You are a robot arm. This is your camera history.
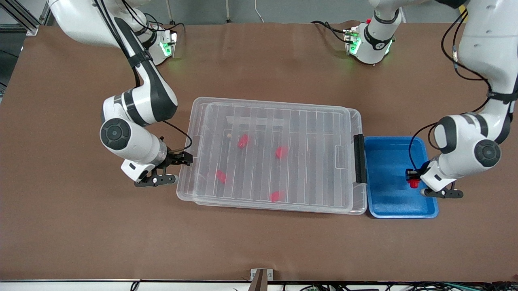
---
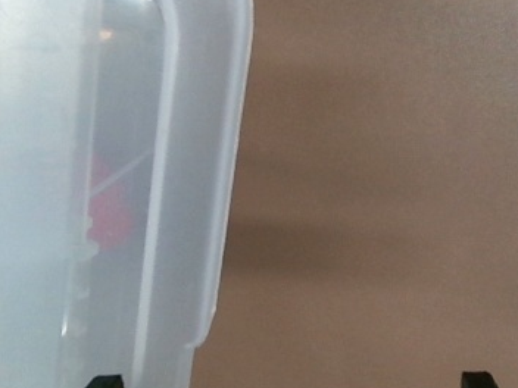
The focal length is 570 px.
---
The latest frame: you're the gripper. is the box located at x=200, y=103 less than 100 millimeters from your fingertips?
Yes
